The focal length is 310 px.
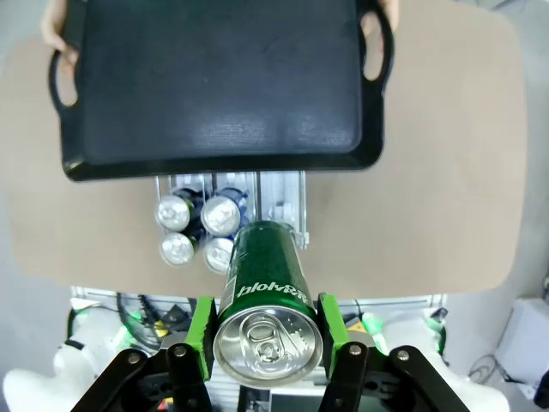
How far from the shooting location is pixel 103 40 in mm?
316

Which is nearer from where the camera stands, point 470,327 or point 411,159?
point 411,159

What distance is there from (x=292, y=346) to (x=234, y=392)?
0.869 meters

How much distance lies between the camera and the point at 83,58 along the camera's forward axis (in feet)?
1.056

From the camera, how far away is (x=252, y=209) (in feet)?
1.744

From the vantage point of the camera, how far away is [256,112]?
33.5 centimetres

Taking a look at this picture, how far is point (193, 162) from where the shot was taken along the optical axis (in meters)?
0.344

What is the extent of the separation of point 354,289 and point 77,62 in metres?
0.598

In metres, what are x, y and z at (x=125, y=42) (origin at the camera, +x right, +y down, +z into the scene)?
(-0.188, -0.215, 0.317)

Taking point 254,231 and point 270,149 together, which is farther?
point 270,149

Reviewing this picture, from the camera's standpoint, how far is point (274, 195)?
526mm

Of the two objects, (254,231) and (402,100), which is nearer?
(254,231)

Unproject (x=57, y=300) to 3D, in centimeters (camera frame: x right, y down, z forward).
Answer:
(-149.3, 59.5, 169.9)

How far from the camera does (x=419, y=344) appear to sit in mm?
628

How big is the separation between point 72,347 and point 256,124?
670mm

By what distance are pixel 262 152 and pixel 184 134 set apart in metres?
0.094

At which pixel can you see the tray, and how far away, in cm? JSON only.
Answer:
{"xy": [215, 77], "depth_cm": 32.8}

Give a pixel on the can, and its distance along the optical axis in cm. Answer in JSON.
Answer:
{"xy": [262, 293], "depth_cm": 12.9}

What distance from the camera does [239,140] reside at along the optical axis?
0.342m
